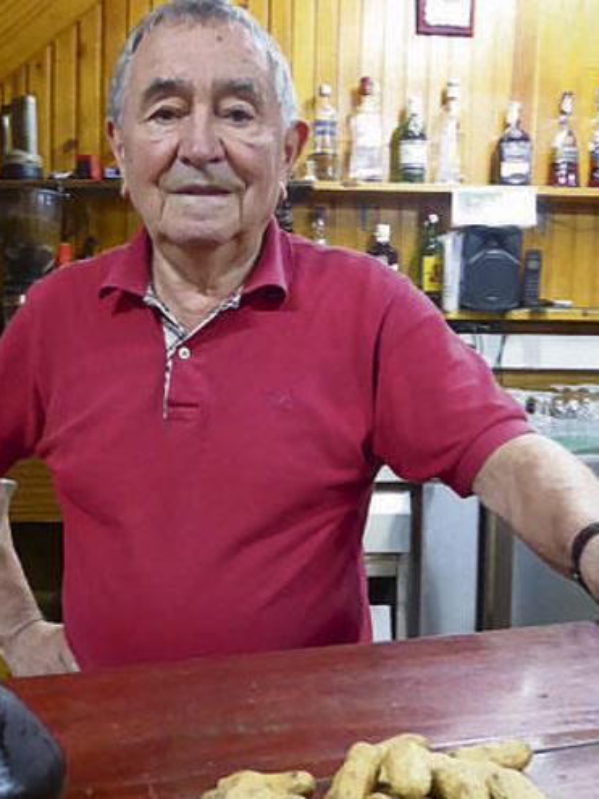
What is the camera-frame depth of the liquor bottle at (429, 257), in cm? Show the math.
Edges: (432, 210), (430, 297)
Real size across the line of sight ≈ 32.3 cm
Apparent size = √((432 − 430)² + (297 − 210)²) = 87 px
Focal length ≈ 950 px
Distance = focal length × real size / apparent size = 950 × 32.3 / 87 = 352.7 cm
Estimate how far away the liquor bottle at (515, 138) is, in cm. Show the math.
Edges: (512, 101), (512, 186)
Real size across the line of sight ≈ 31.1 cm
Apparent size = 186 − 101 = 85 px
Distance = focal length × real size / apparent size = 950 × 31.1 / 85 = 347.6 cm
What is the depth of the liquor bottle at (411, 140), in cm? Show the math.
Edges: (410, 98), (410, 182)
Real size across the line of sight ≈ 30.7 cm
Apparent size = 182 − 98 = 84 px
Distance = focal length × real size / apparent size = 950 × 30.7 / 84 = 347.2 cm
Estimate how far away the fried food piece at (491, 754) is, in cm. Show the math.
Edges: (449, 750), (528, 766)
Real size across the line of sight ≈ 5.6 cm
Apparent size = √((528 − 449)² + (766 − 750)²) = 81 px
Distance = focal length × real size / apparent size = 950 × 5.6 / 81 = 65.7 cm
